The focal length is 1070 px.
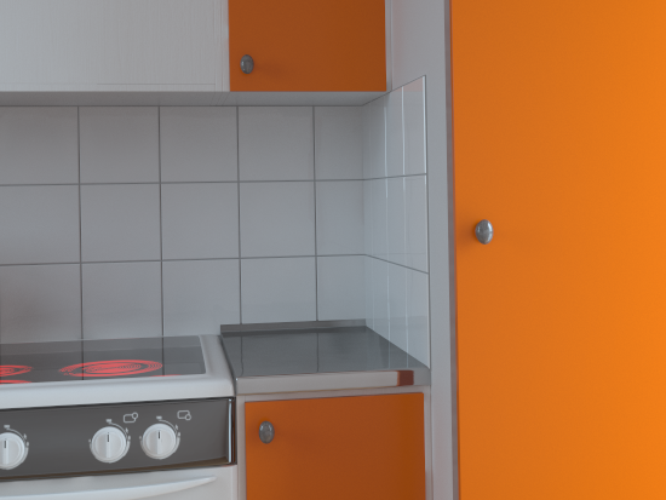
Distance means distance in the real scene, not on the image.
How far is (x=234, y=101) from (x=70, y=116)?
0.40 metres

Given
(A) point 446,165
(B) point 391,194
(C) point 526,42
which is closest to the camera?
(C) point 526,42

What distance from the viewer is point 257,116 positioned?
2.62 m

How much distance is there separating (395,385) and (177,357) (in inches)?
19.2

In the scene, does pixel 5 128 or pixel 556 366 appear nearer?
pixel 556 366

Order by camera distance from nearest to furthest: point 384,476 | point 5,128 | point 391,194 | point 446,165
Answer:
point 446,165 < point 384,476 < point 391,194 < point 5,128

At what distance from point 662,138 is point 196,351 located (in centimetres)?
108

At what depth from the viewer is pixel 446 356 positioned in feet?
6.27

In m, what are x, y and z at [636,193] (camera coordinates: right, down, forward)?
(0.51, -0.09, 1.77)

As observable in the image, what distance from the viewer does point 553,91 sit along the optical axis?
5.76ft

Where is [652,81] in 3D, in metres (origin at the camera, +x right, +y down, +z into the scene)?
(0.54, -0.28, 1.77)

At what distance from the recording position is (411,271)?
84.6 inches

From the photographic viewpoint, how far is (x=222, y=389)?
1971mm

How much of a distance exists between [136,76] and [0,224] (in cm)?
57

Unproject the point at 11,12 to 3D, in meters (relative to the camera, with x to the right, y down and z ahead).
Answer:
(-0.65, -0.48, 2.19)

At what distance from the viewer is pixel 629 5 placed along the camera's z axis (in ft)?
5.76

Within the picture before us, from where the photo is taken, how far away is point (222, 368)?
2096 millimetres

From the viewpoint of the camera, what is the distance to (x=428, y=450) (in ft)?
6.71

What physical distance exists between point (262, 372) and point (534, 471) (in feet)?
1.76

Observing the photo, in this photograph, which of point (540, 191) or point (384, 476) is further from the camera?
point (384, 476)

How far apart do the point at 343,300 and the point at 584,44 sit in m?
1.11

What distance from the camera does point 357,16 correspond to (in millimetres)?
2285

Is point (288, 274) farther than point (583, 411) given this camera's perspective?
Yes
